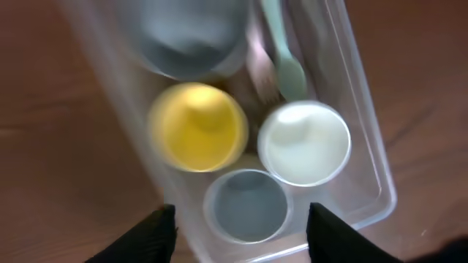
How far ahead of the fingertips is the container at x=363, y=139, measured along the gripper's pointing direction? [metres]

0.202 m

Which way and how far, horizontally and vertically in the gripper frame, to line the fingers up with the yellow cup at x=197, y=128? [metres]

Left by 0.039 m / down by 0.032 m

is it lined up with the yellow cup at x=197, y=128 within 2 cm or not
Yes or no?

No

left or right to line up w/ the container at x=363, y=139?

Right

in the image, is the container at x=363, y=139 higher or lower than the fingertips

Higher

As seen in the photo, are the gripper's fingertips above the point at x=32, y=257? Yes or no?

Yes

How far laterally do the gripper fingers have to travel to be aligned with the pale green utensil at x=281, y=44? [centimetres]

Right by 5.5 cm

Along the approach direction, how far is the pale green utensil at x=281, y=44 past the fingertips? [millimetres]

233 mm

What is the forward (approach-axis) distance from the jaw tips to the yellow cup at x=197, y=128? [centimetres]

15.1 cm

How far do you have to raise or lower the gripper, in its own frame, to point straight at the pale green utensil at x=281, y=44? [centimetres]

Up by 4.2 cm

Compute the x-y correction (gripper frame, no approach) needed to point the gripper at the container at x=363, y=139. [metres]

Right by 0.167 m / down by 0.072 m

